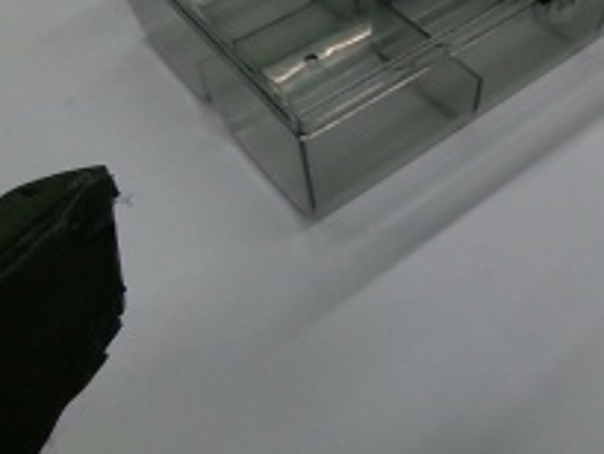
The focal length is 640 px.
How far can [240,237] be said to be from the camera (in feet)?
0.636

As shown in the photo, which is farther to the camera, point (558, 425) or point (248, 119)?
point (248, 119)

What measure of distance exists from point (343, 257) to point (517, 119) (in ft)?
0.250

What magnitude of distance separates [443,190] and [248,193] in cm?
6.0

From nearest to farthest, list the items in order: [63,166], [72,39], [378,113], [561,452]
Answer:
1. [561,452]
2. [378,113]
3. [63,166]
4. [72,39]

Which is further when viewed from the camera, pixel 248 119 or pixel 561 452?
pixel 248 119

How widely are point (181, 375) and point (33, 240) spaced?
103 millimetres

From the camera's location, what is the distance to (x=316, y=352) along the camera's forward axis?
0.171 meters

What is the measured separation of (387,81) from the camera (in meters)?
0.163

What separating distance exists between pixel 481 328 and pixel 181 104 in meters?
0.128

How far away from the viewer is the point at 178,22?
195mm

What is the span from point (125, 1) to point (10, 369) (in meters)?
0.221

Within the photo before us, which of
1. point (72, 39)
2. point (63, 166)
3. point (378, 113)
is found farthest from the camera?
point (72, 39)

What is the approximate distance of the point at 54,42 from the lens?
0.254 m

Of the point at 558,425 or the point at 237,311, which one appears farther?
the point at 237,311

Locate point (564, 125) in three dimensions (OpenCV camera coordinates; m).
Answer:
(0.086, -0.033, 0.200)

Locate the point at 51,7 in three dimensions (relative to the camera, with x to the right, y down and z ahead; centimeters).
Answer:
(-10.0, -8.9, 26.6)

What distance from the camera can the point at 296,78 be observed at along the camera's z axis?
226mm

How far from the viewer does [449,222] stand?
0.613 feet

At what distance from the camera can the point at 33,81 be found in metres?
0.243

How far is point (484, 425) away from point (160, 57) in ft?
0.563

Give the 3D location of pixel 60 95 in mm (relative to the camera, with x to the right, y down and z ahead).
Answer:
(-85, -47, 237)

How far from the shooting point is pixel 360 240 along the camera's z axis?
0.188 m
